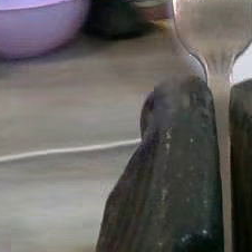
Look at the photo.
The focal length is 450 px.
extra camera distance pixel <33, 105> compared to pixel <217, 18> (centimeters) ... 28.4
extra camera distance pixel <105, 91> compared to pixel <210, 47> (centimeters) ... 30.1
extra camera distance pixel <19, 189> compared to pixel <220, 69> (centimeters) ... 18.9
pixel <220, 69>–pixel <105, 91> distance (centimeters) ... 30.7
